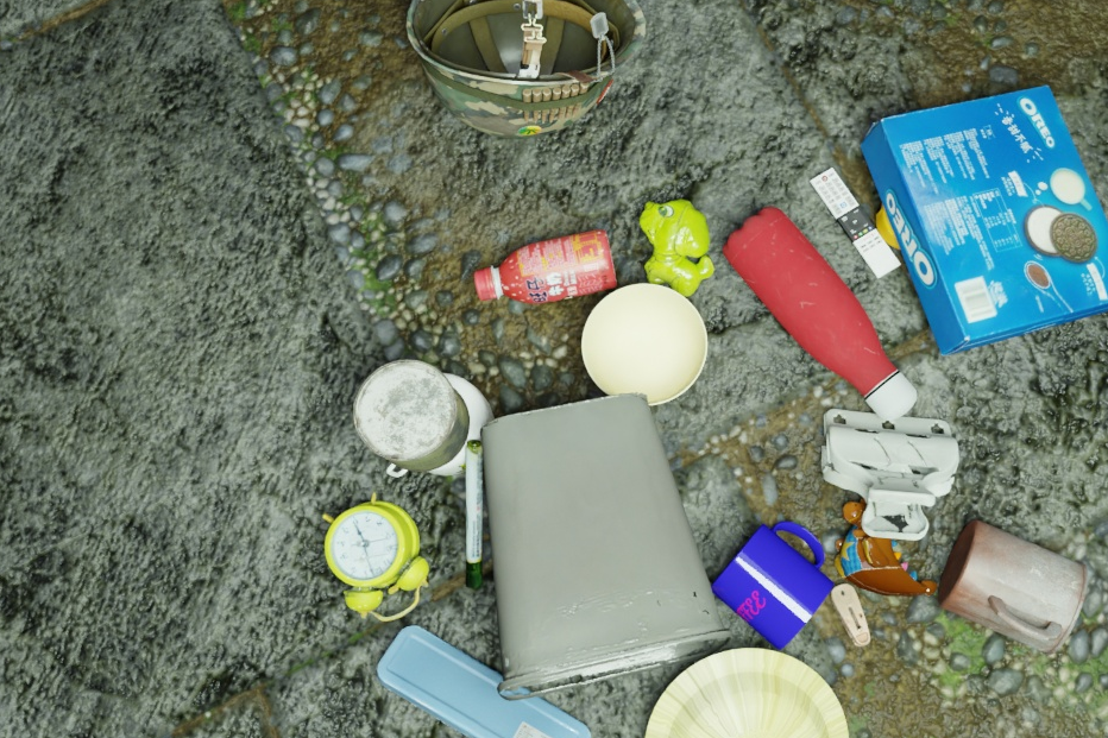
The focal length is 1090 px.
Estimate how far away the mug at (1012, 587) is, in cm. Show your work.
Opposite edges: (947, 559), (1079, 616)
Physical size ≈ 12.8 cm
Size in the image = √((1079 - 947)² + (616 - 559)²) = 144 px
Distance from the camera = focal length · physical size / size in the image = 1090 · 12.8 / 144 = 96.9 cm
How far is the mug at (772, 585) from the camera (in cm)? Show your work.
Opposite edges: (816, 536), (742, 619)
Physical size ≈ 10.2 cm
Size in the image = √((816 - 742)² + (619 - 536)²) = 111 px
Distance from the camera = focal length · physical size / size in the image = 1090 · 10.2 / 111 = 100.2 cm
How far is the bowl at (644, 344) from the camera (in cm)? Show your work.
Opposite edges: (581, 344), (708, 344)
Physical size ≈ 12.4 cm
Size in the image = 708 - 581 = 127 px
Distance from the camera = focal length · physical size / size in the image = 1090 · 12.4 / 127 = 106.4 cm
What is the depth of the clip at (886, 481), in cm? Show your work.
Opposite edges: (821, 462), (959, 462)
Physical size ≈ 12.9 cm
Size in the image = 959 - 821 = 138 px
Distance from the camera = focal length · physical size / size in the image = 1090 · 12.9 / 138 = 101.9 cm
